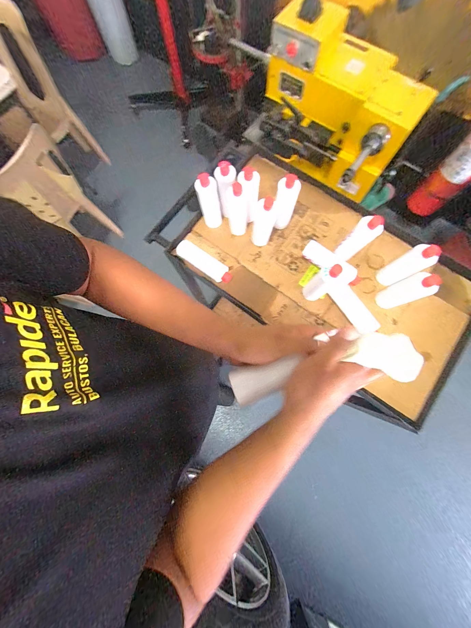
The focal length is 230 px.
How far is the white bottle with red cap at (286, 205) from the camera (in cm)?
60.1
